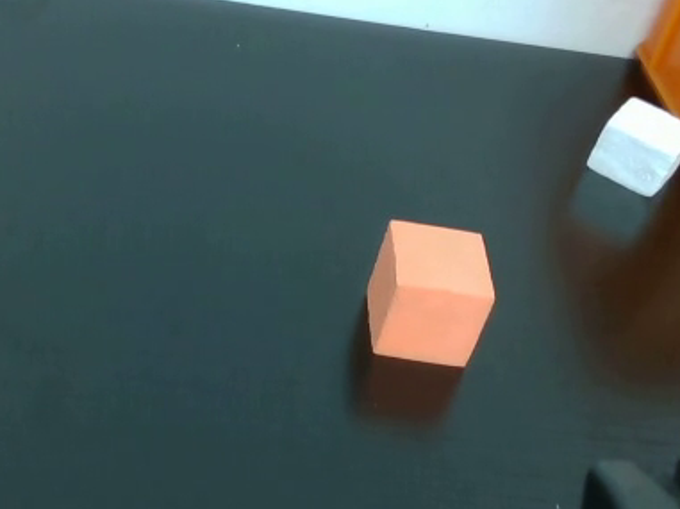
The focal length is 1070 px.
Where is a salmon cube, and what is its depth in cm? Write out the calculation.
Pixel: (432, 292)
Edges: (420, 361), (441, 227)
Span in pixels = sqrt((441 - 420)^2 + (361 - 227)^2) = 136 px
Actual span: about 5.1 cm
Distance from the camera = focal length * actual span / span in pixels = 1070 * 5.1 / 136 = 40.1 cm
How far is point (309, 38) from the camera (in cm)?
59.0
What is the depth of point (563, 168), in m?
0.53
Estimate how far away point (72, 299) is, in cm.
40.1
